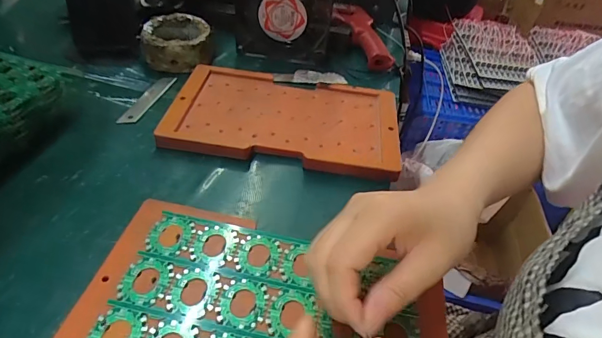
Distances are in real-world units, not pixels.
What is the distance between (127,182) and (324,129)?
198 millimetres

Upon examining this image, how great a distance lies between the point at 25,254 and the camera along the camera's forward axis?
288 millimetres

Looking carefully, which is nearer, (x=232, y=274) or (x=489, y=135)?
(x=232, y=274)

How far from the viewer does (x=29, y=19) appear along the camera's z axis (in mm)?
524

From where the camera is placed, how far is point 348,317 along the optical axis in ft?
0.685

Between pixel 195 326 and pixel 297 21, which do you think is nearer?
pixel 195 326

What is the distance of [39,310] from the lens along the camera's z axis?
0.261m

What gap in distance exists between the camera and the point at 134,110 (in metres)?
0.417

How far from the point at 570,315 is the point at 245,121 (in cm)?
31.3

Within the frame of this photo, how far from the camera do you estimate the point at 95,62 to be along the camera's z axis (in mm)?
476

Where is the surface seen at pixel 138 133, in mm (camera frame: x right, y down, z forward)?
(-163, -36, 393)

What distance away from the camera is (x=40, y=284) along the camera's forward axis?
27.3cm

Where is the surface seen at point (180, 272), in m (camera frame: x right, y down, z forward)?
(-0.085, 0.073, 0.275)

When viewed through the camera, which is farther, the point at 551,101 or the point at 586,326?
the point at 551,101

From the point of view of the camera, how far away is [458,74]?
106.9cm

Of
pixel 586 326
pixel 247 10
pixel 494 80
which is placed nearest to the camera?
pixel 586 326

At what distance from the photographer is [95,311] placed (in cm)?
25.0

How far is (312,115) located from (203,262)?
0.692 ft

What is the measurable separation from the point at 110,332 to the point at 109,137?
0.689ft

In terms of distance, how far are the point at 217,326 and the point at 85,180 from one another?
189 mm

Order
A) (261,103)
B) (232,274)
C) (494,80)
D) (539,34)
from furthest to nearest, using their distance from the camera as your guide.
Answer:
(539,34)
(494,80)
(261,103)
(232,274)

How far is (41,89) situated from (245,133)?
18.7cm

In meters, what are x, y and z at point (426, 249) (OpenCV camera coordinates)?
(0.070, 0.045, 0.219)
